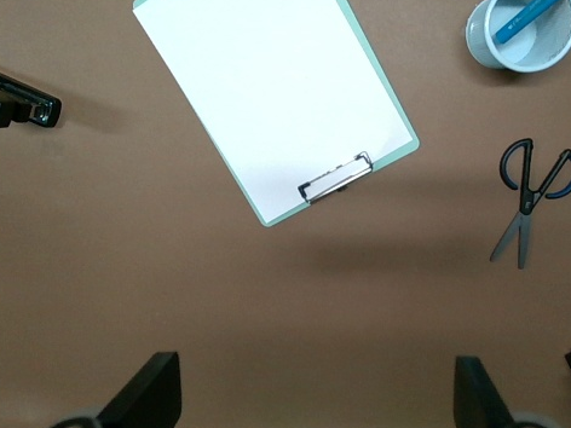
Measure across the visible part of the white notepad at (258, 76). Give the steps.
Real size ≈ 22.1 cm
Opposite edges: (195, 111), (358, 23)
Apparent size = sqrt((358 - 195)^2 + (111 - 23)^2) = 185 px
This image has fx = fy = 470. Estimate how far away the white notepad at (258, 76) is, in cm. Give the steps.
Distance = focal length * real size / apparent size = 470 * 22.1 / 185 = 56.1 cm
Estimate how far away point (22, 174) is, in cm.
59.3
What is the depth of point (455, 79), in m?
0.55
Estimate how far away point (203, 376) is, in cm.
64.8
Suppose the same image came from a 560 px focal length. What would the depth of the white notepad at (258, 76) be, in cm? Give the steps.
Distance = focal length * real size / apparent size = 560 * 22.1 / 185 = 66.9 cm
